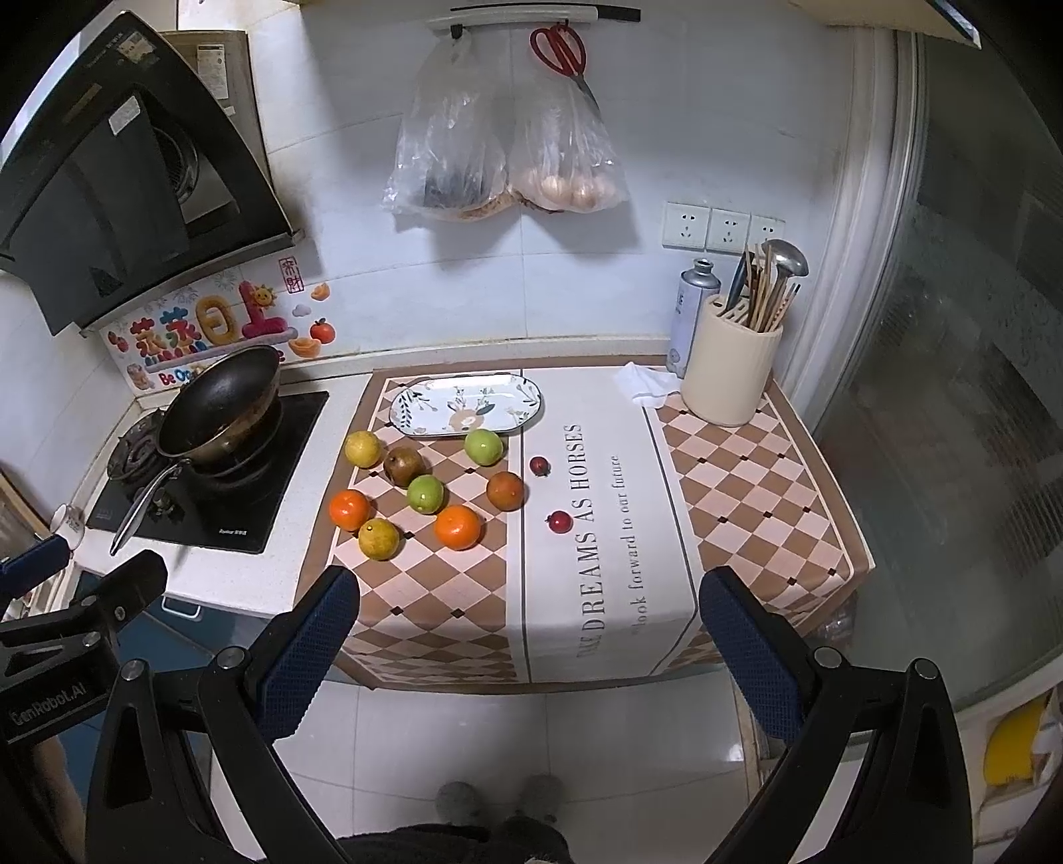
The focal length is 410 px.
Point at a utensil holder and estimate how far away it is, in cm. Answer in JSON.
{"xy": [729, 367], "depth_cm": 61.7}
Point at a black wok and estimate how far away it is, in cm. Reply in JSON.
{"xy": [223, 406], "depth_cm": 70.2}
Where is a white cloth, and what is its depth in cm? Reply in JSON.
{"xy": [648, 388], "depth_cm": 76.5}
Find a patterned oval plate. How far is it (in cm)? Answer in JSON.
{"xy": [452, 406], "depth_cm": 75.4}
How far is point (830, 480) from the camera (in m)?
0.599
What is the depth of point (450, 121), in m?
0.426
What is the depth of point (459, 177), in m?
0.496
